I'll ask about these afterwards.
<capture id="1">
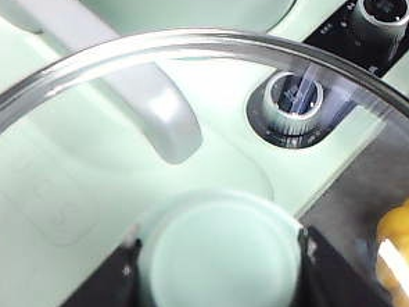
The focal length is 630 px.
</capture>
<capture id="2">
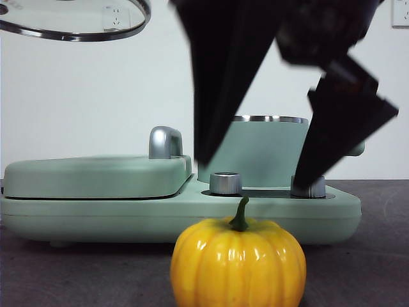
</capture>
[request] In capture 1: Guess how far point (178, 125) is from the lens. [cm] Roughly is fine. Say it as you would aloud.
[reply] twenty-nine centimetres
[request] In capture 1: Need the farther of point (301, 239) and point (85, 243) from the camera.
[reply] point (85, 243)
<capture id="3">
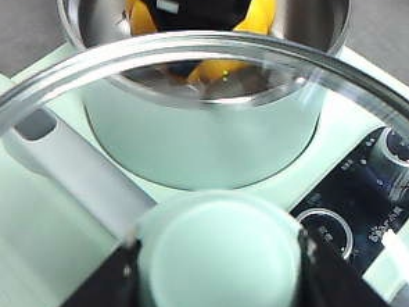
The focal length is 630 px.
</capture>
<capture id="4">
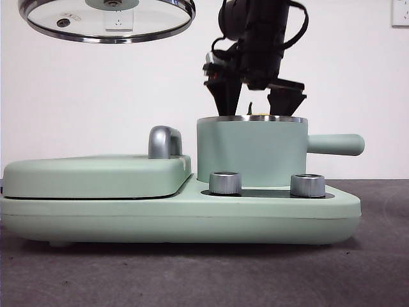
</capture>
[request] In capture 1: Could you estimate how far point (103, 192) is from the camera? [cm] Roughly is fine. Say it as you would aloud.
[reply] thirty-one centimetres
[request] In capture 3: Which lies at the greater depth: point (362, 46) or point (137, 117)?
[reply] point (362, 46)
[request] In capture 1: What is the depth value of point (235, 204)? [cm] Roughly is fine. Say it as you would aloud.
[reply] eleven centimetres
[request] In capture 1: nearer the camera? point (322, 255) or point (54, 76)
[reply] point (322, 255)
